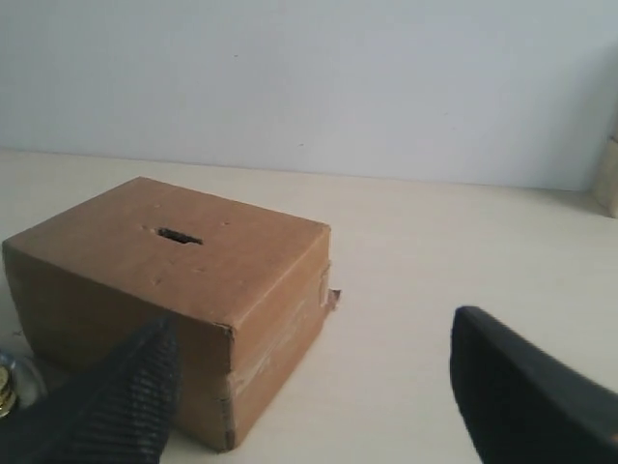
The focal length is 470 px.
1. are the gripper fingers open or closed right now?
open
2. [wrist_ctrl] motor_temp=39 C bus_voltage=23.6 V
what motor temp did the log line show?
The log line shows a motor temp of 39 C.
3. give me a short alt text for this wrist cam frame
A robot gripper's view of a pale tabletop with a large object on the left and a plain wall behind.
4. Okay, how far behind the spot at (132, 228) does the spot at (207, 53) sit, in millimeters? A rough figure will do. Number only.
289
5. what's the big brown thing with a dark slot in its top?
a cardboard box
